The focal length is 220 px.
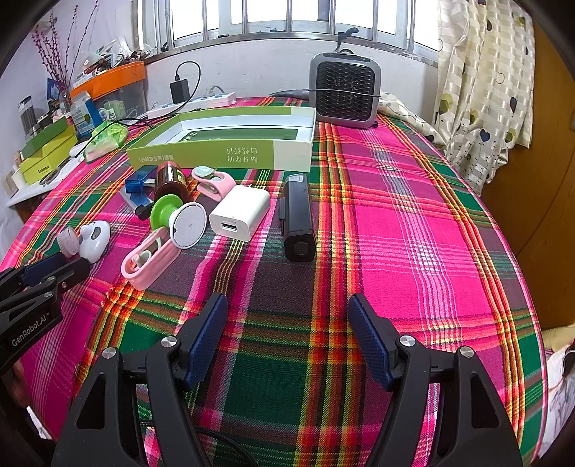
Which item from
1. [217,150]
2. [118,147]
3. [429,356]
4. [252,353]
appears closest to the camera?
[429,356]

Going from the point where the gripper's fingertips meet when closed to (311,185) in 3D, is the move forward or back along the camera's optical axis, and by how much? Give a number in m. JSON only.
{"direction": "forward", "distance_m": 0.076}

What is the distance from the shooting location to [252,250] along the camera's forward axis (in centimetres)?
15.1

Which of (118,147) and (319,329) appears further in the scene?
(118,147)

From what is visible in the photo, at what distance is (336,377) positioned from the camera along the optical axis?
0.308 ft

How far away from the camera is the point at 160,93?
58.7 cm

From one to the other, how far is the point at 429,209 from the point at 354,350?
0.161 metres

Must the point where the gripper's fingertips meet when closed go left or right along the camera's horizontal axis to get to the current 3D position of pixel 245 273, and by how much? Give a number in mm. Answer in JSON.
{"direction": "left", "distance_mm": 27}

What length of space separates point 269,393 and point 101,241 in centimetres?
17.2

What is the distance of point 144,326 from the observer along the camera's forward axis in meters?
0.109

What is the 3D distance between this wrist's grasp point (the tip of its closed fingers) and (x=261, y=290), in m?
0.017

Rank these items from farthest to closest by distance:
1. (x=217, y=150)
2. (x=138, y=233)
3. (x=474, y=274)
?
(x=217, y=150), (x=138, y=233), (x=474, y=274)

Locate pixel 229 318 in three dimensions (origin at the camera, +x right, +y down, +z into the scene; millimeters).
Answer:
(-32, 43, 117)

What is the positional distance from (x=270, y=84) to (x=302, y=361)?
0.760 m

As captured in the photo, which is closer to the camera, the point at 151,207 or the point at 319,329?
the point at 319,329

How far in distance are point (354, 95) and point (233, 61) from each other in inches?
20.29

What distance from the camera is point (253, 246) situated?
154 millimetres

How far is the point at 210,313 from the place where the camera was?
94 millimetres

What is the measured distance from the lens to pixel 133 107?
530 mm

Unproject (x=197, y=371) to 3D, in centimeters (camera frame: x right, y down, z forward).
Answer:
(-3.3, 4.9, 6.7)

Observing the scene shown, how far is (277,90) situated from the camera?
0.609m

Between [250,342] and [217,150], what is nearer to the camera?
[250,342]

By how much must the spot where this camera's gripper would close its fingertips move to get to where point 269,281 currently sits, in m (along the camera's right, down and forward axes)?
(-0.011, -0.012, 0.005)

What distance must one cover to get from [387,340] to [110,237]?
0.742 feet

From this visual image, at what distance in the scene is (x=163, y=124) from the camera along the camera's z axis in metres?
0.281

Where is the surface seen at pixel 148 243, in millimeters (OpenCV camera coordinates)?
(-96, 2, 134)

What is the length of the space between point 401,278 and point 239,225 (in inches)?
4.56
